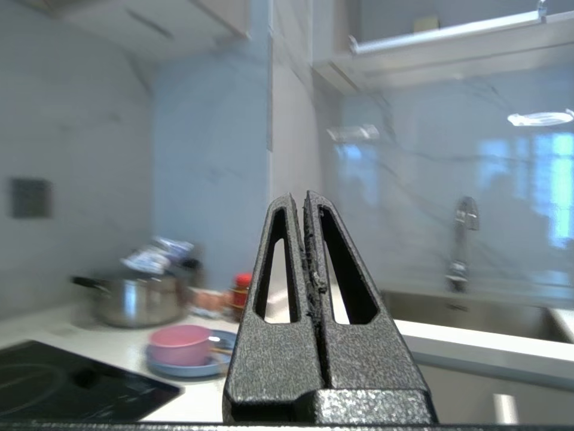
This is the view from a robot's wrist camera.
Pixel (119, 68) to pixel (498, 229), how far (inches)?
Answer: 51.0 inches
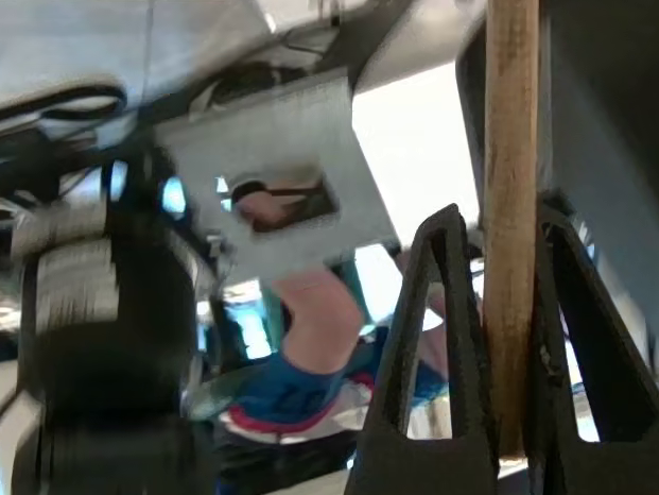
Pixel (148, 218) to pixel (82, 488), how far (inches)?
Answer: 5.1 inches
